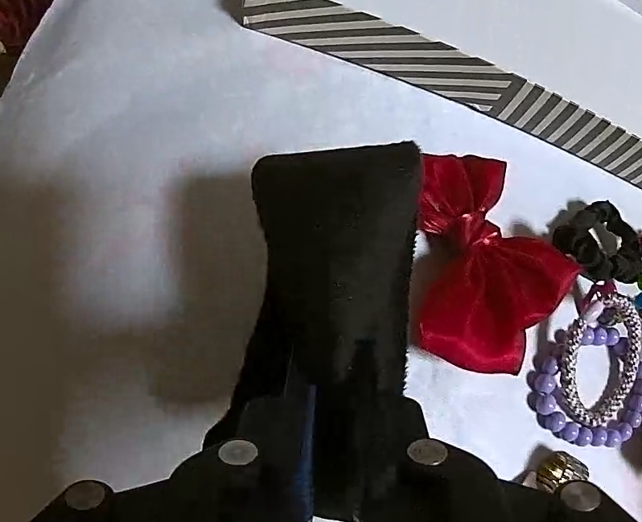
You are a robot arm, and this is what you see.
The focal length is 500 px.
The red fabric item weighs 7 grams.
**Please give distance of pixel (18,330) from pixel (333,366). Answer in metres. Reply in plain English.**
Close to 0.143m.

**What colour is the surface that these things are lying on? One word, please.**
White

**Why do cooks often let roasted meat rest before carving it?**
Resting helps the meat hold on to its juices when it is cut.

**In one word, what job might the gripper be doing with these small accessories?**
Sorting

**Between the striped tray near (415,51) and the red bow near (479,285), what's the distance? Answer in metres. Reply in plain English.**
Straight line: 0.122m.

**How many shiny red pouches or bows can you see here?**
There is one.

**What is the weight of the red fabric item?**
The red fabric item weighs 7 grams.

